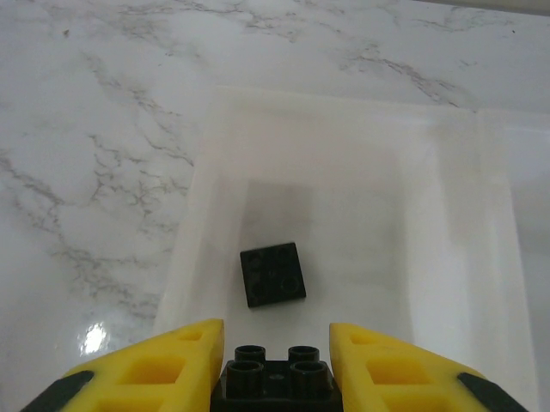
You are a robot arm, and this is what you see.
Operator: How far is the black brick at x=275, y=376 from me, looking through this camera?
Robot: 8.8 cm
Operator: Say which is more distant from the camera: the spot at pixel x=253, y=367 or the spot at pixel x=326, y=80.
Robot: The spot at pixel x=326, y=80
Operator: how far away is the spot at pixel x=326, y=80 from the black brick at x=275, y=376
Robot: 22.6 cm
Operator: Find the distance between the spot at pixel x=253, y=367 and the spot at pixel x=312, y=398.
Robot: 1.8 cm
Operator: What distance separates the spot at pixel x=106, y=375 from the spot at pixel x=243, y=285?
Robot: 14.0 cm
